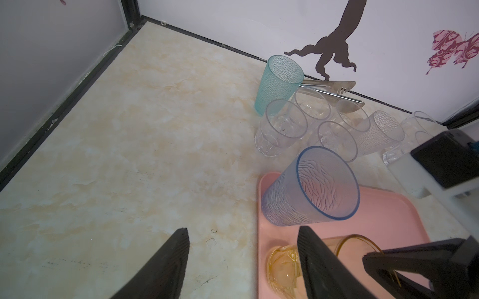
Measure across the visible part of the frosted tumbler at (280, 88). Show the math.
Real size ~ 7.0 cm
Edge pixels: (260, 81), (293, 93)
Apparent size = sqrt((293 - 260)**2 + (93 - 81)**2) = 35 px
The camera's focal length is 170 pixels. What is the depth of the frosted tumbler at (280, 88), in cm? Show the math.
Distance from the camera = focal length * real size / apparent size = 170 * 7.0 / 35 = 34.0 cm
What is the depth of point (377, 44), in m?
0.506
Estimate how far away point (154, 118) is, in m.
0.331
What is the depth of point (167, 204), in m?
0.266
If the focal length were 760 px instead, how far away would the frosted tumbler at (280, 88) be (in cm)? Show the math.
Distance from the camera = focal length * real size / apparent size = 760 * 7.0 / 35 = 152.0 cm
